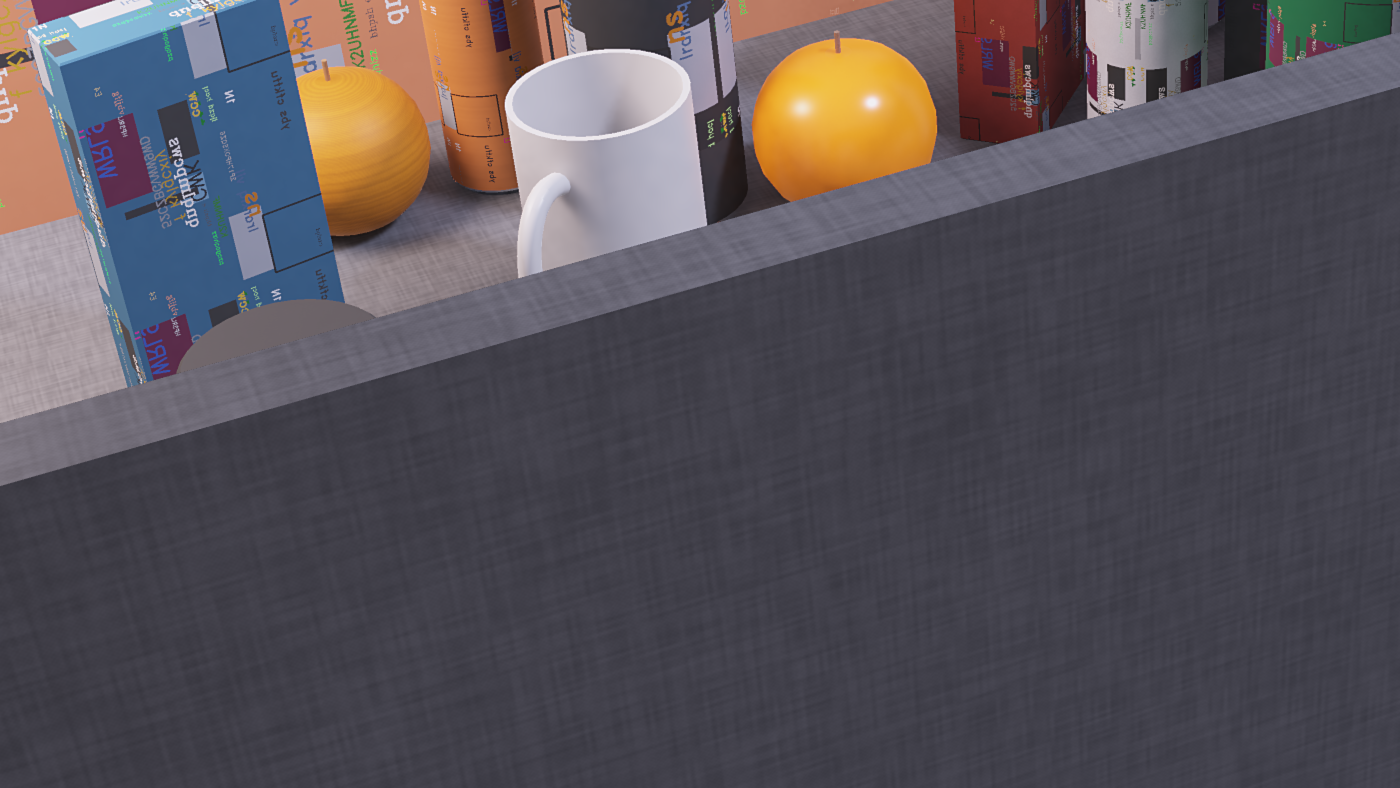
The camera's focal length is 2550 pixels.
- What's the z-distance of the box @ (185,167) from the camera, in centimetres?
- 102.0 cm.
- How far is point (516,370) from where the picture was taken, in centimetres?
- 47.8 cm.
- What is the distance between the camera and the mug @ (603,172), in centimetres?
- 104.3 cm.
